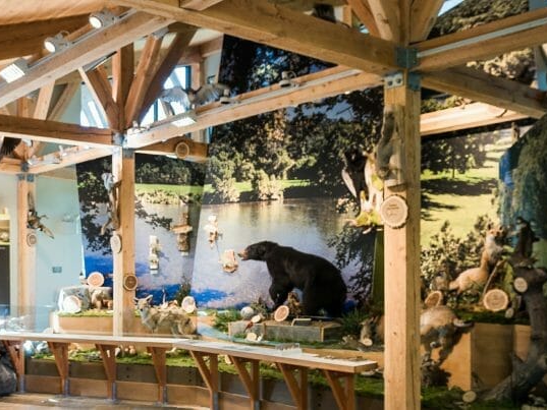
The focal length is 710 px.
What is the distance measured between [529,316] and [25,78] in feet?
17.3

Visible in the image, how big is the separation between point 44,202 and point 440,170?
9.07 metres

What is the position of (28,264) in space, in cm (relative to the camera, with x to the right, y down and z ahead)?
(-463, 111, 1330)

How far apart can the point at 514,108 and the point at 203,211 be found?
4.55 meters

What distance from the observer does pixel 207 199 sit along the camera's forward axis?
9719mm

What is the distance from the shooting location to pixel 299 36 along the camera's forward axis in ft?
15.7

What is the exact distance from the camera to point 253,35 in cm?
471

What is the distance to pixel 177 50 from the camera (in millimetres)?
9602

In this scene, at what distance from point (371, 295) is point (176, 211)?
4677 millimetres

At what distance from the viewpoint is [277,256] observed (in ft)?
28.9

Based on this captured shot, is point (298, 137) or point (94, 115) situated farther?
point (94, 115)

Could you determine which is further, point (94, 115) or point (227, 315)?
point (94, 115)

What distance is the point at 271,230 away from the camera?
898 centimetres

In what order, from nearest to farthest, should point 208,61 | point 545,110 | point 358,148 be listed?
point 545,110
point 358,148
point 208,61

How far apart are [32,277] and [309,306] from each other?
7088 mm

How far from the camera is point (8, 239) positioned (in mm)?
13591

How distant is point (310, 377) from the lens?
748 cm

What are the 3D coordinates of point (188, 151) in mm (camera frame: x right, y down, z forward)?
(-1225, -782, 10259)

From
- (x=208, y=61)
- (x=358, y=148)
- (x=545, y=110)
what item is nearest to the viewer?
(x=545, y=110)

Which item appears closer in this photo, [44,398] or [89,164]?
[44,398]

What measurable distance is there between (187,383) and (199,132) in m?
4.47

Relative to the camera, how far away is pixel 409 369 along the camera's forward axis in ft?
17.5

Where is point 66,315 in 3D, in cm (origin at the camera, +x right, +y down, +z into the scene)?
(-300, 161, 1025)
